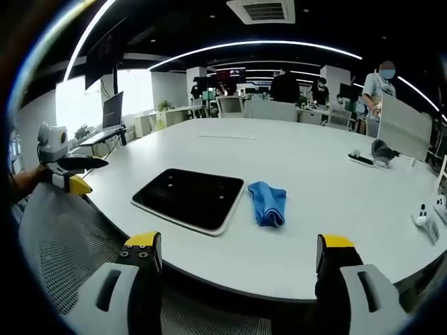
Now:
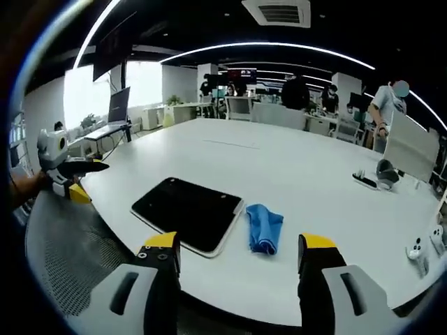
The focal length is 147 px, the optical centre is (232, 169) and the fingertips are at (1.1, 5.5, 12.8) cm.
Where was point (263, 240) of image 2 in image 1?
[270, 209]
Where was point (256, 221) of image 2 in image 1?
[259, 197]
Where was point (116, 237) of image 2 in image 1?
[115, 228]
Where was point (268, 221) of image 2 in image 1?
[271, 195]
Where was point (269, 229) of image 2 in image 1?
[274, 202]
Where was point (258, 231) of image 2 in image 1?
[262, 205]
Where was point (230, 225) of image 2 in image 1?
[234, 203]
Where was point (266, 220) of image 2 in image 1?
[270, 194]
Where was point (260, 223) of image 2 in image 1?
[263, 198]
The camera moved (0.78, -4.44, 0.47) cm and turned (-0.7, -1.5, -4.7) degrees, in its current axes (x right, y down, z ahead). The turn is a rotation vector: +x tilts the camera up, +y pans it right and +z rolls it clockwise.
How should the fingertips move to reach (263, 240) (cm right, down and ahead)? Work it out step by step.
Same point in image 1: (270, 209)
Lens distortion: too large to triangulate
Depth by eye ≈ 19.7 cm
Right of the camera ≈ 4.7 cm
Down from the camera ≈ 10.6 cm
From the fingertips = (right, down, depth) - fingertips = (4.7, 10.6, 19.7) - (1.1, 5.5, 12.8) = (3.6, 5.1, 6.9) cm
Between the fingers? no
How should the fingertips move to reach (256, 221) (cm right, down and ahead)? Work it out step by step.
Same point in image 1: (259, 197)
Lens distortion: too large to triangulate
Depth by eye ≈ 25.3 cm
Right of the camera ≈ 4.4 cm
Down from the camera ≈ 9.5 cm
From the fingertips = (right, down, depth) - fingertips = (4.4, 9.5, 25.3) - (1.1, 5.5, 12.8) = (3.3, 4.0, 12.5) cm
Between the fingers? no
